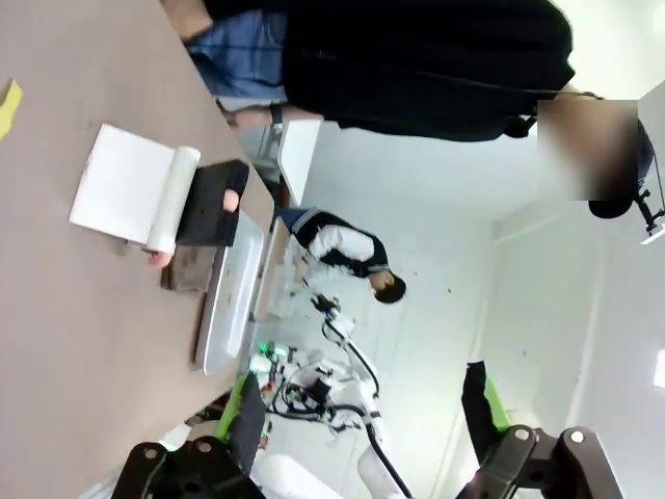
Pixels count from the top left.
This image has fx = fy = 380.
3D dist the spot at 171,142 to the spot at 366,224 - 3.405 meters
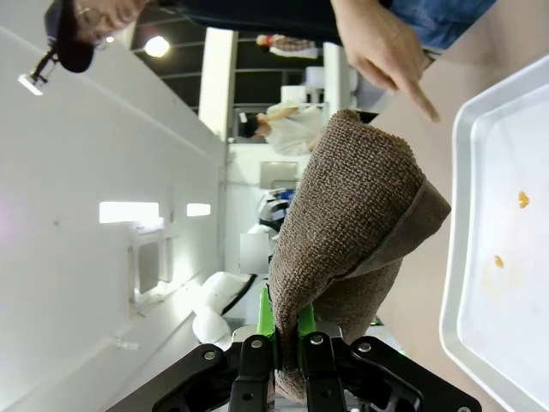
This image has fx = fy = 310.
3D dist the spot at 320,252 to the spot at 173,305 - 4.053 meters
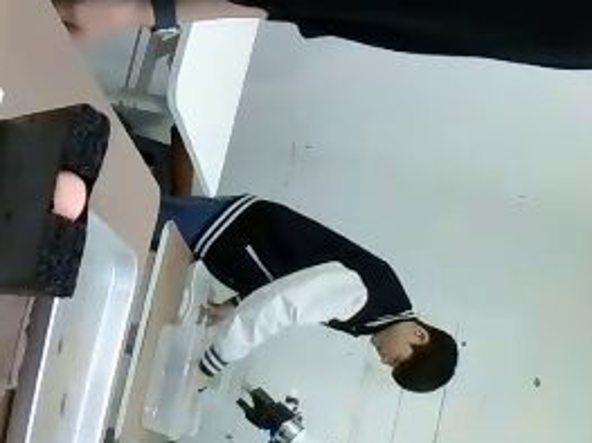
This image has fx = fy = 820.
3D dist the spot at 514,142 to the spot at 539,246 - 0.569 meters
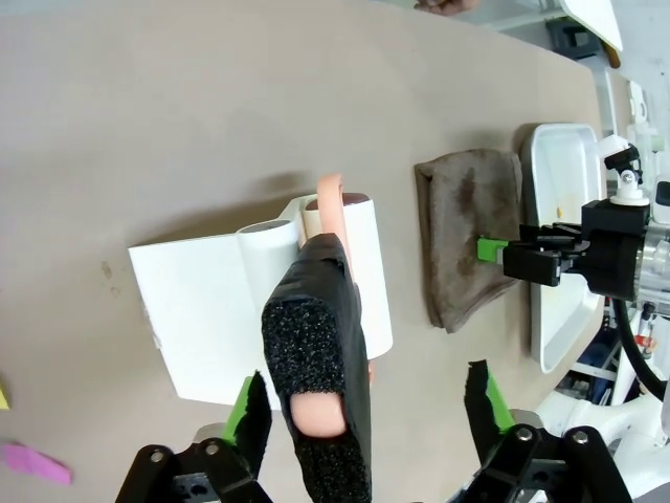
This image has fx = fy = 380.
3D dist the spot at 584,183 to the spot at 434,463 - 0.530 meters
